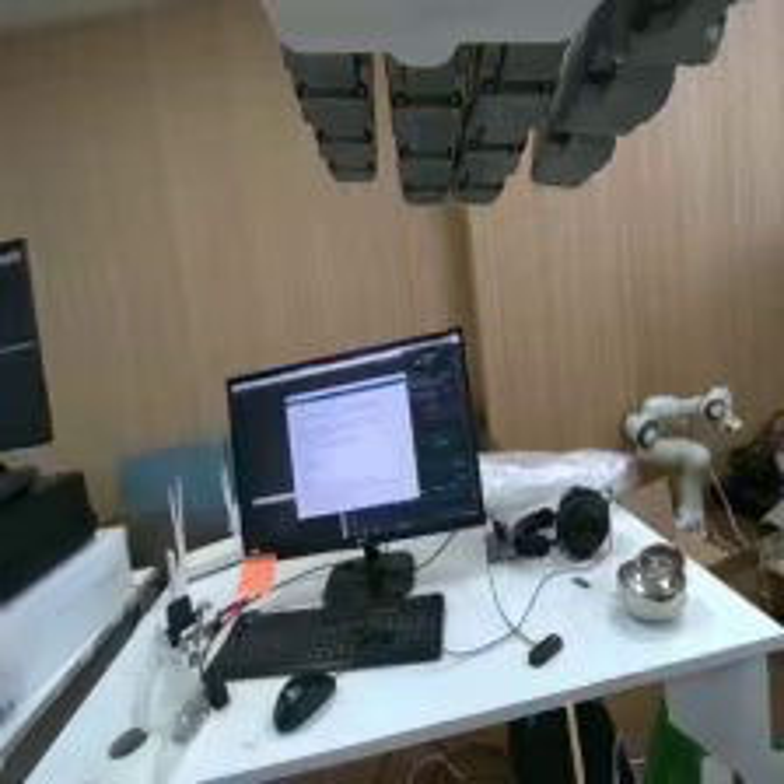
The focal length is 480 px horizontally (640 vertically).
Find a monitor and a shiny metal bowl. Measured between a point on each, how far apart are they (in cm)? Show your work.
Monitor: pixel (355, 442), depth: about 104.9 cm
Shiny metal bowl: pixel (652, 589), depth: about 80.3 cm
Gap in the image plane: about 54.8 cm
Depth gap = 104.9 - 80.3 = 24.6 cm
Distance = sqrt(gap in the image plane^2 + depth gap^2) = sqrt(54.8^2 + 24.6^2) = 60.1 cm
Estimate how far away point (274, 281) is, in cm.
266.9
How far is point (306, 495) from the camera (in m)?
1.053
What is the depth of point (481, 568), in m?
1.050
